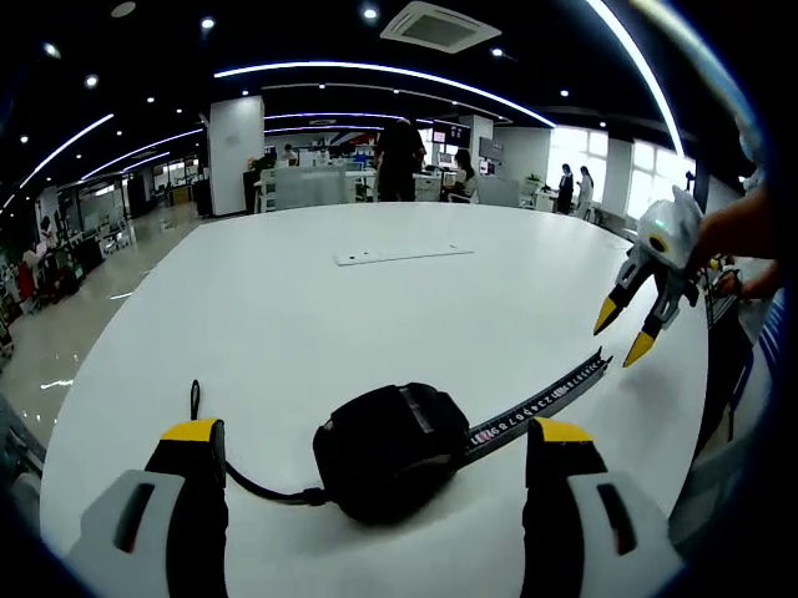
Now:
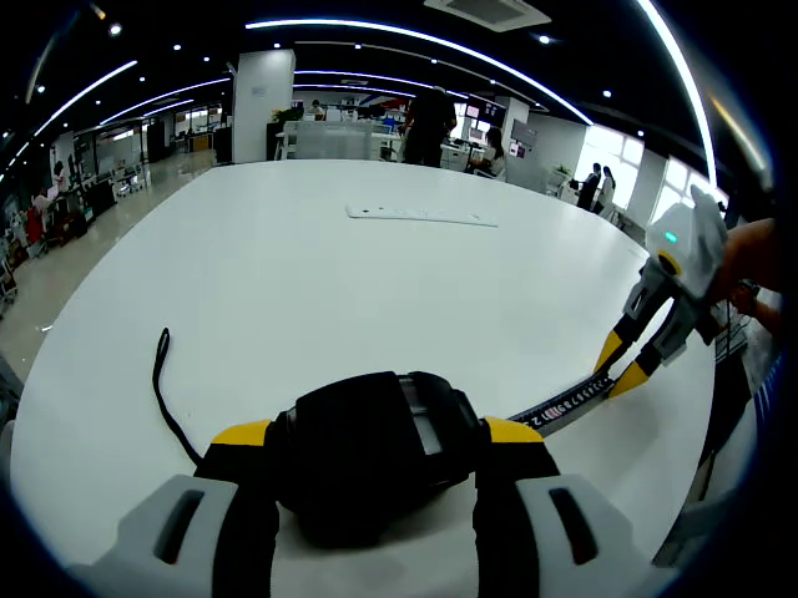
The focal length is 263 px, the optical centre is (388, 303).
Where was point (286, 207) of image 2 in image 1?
[279, 261]
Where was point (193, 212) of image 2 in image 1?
[193, 272]
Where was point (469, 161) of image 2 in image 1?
[442, 186]
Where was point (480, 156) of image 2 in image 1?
[452, 179]
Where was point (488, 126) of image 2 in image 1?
[455, 148]
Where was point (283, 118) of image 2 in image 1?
[259, 167]
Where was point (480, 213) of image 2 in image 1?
[457, 242]
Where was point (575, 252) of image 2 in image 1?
[550, 261]
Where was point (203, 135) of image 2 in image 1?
[182, 188]
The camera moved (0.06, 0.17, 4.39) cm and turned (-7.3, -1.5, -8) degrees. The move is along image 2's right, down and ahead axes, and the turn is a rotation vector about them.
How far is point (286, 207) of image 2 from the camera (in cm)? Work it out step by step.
In image 1: (279, 261)
Lens distortion: too large to triangulate
Depth ≈ 40.5 cm
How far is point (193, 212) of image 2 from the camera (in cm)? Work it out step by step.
In image 1: (193, 272)
Lens distortion: too large to triangulate
Depth ≈ 37.1 cm
